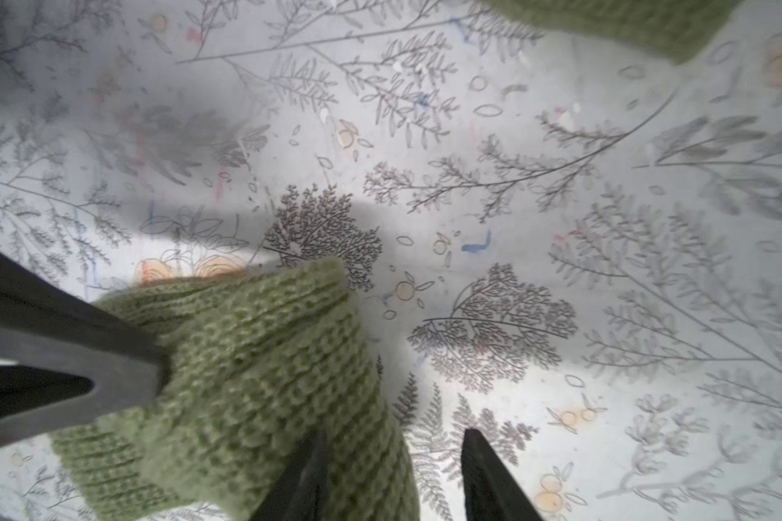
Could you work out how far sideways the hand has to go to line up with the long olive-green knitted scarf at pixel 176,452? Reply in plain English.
About 6.6 cm to the left, I think.
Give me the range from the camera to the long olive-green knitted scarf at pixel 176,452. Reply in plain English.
Roughly 9.2 cm from the viewpoint.
